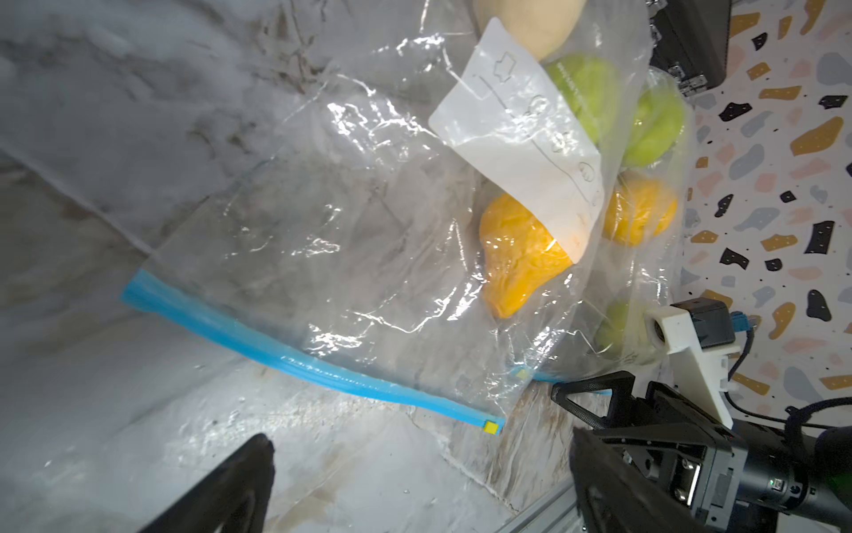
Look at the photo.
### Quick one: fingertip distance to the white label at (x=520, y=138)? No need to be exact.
6 inches in a straight line.

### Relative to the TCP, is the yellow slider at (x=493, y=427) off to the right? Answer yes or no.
yes

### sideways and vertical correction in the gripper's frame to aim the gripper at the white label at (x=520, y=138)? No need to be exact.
Aligning the claw with the white label at (x=520, y=138) in the gripper frame takes 2 inches to the right and 3 inches up.

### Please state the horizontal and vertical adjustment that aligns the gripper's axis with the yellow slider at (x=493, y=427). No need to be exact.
It's 2 inches to the right and 5 inches down.

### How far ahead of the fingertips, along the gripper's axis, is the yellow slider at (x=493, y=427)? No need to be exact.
I'd say 4 inches.

